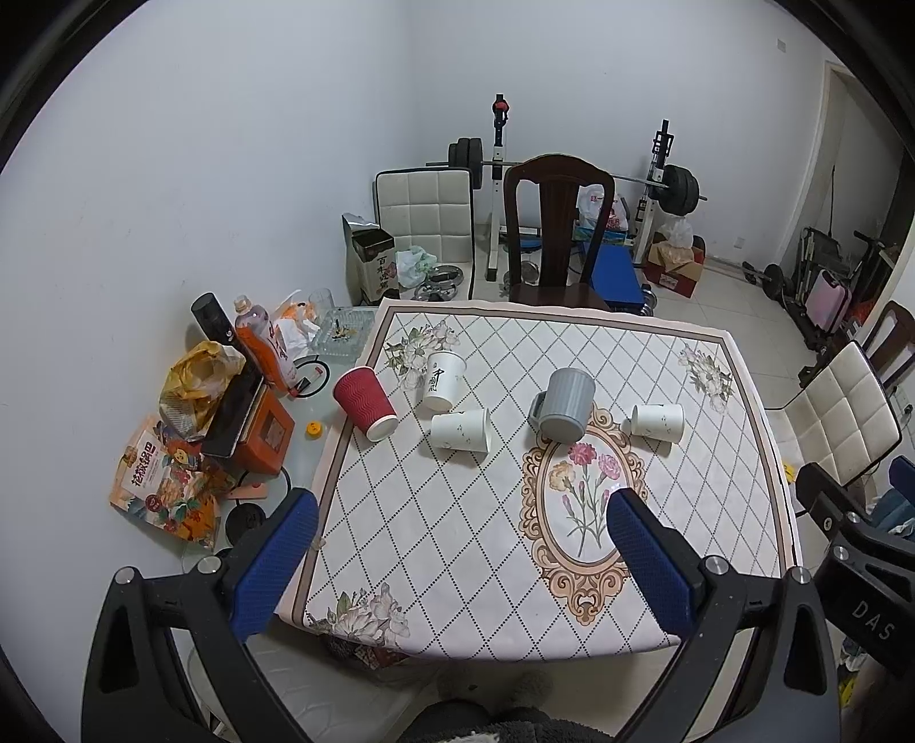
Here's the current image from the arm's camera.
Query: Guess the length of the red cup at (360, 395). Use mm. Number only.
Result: 131
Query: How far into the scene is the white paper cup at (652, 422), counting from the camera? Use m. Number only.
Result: 0.54
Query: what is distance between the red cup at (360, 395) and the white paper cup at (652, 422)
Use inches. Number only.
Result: 20
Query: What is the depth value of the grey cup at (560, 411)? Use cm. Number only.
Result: 54
